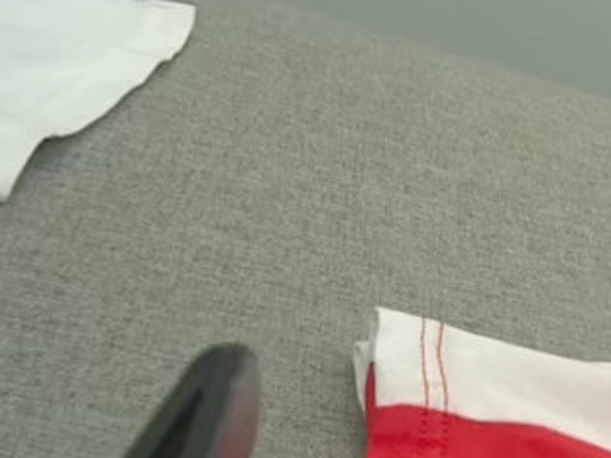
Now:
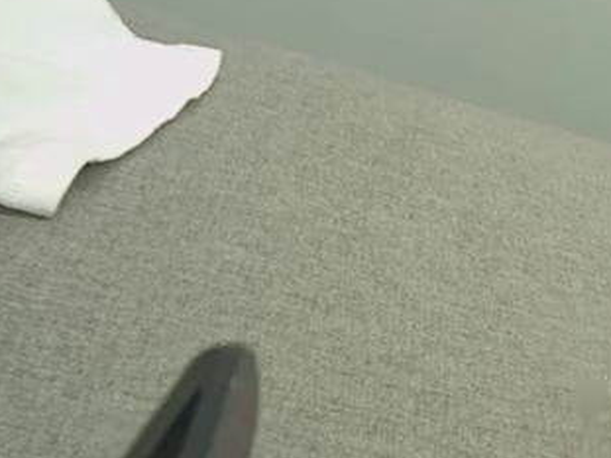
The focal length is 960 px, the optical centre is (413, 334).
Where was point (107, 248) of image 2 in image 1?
[68, 236]
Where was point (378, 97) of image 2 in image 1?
[367, 53]
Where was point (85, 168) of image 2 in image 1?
[43, 144]
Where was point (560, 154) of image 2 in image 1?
[565, 113]
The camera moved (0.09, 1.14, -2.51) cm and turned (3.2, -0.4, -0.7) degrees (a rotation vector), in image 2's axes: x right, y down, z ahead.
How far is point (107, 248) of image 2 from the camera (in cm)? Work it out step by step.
Match in image 1: (68, 236)
Lens distortion: small
With the camera's turn undone = (68, 236) rotated by (-3.2, 0.4, 0.7) degrees = (78, 286)
Parallax in y = 286 - 248 = 38 px
Pixels from centre = 286 - 334 = -48 px
Depth = (focal length * move down - pixels from centre * move ahead) / parallax = (960 * 1.14 - (-48) * (-2.51)) / 38 = (1094.4 - 120.48) / 38 = 973.92 / 38 = 25.6 cm
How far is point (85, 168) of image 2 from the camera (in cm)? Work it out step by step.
Match in image 1: (43, 144)
Lens distortion: small
With the camera's turn undone = (43, 144) rotated by (-3.2, 0.4, 0.7) degrees = (56, 195)
Parallax in x = 56 - 85 = -29 px
Pixels from centre = 56 - 413 = -357 px
Depth = (focal length * move right - pixels from centre * move ahead) / parallax = (960 * 0.09 - (-357) * (-2.51)) / (-29) = (86.4 - 896.07) / (-29) = -809.67 / (-29) = 27.9 cm
